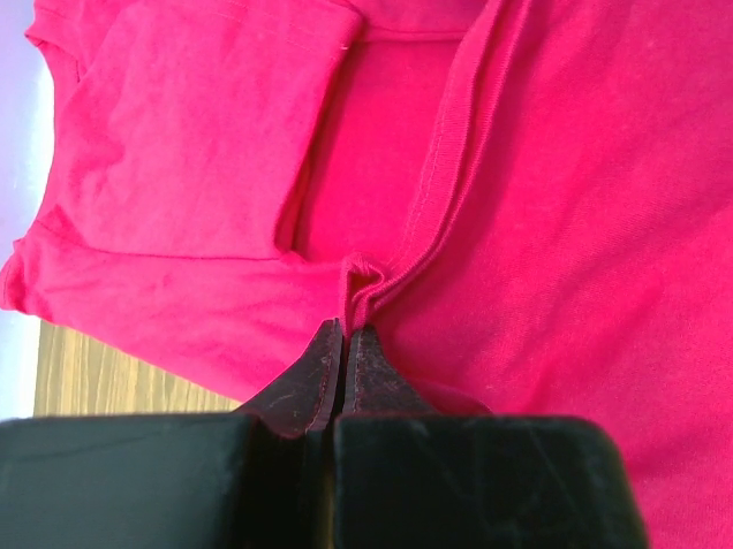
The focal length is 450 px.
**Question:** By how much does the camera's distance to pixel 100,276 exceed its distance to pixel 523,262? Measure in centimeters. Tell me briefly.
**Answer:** Compared with pixel 523,262, pixel 100,276 is farther from the lens by 12.4 centimetres.

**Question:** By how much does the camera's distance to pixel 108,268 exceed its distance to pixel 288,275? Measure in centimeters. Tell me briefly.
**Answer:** Compared with pixel 288,275, pixel 108,268 is farther from the lens by 6.3 centimetres.

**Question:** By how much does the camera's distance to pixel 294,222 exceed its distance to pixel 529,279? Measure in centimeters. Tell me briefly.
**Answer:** Compared with pixel 529,279, pixel 294,222 is farther from the lens by 5.8 centimetres.

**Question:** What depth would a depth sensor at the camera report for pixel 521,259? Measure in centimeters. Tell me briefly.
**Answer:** From where the picture was taken, pixel 521,259 is about 16.2 centimetres away.

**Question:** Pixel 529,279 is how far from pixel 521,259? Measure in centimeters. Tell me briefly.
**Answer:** The vector from pixel 521,259 to pixel 529,279 has a length of 0.8 centimetres.

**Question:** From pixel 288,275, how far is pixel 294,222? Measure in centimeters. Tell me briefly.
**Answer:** The 3D distance between pixel 288,275 and pixel 294,222 comes to 2.6 centimetres.

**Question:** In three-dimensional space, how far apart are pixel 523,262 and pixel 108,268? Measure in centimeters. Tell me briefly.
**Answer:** The 3D distance between pixel 523,262 and pixel 108,268 comes to 24.9 centimetres.

